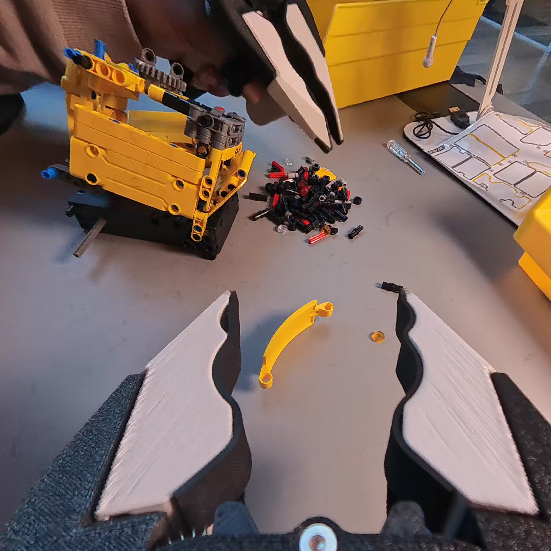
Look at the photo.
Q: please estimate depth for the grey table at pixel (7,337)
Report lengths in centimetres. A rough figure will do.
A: 22 centimetres
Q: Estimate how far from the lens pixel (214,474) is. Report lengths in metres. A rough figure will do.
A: 0.06 metres
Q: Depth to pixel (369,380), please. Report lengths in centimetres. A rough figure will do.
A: 20 centimetres
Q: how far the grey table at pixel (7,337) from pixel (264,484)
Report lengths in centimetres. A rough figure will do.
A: 17 centimetres
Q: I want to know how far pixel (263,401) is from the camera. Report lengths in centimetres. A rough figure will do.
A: 19 centimetres
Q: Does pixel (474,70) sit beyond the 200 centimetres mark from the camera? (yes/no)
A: Yes
